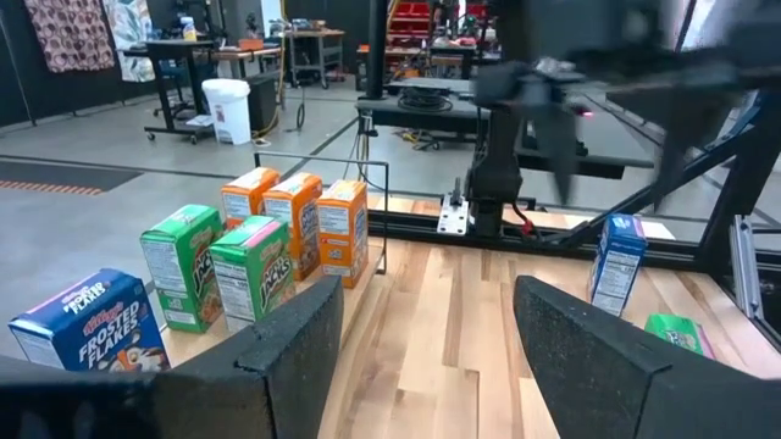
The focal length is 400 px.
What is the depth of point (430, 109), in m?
1.093
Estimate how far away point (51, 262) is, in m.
2.158
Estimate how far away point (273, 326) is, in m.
0.074
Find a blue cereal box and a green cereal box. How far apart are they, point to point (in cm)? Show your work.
Blue cereal box: at (88, 331), depth ≈ 28.5 cm
Green cereal box: at (177, 242), depth ≈ 38.1 cm
Offset across the image ≈ 6.2 cm
Depth offset = 38.1 − 28.5 = 9.6 cm
Total distance = √(offset across the image² + depth offset²) = √(6.2² + 9.6²) = 11.4 cm
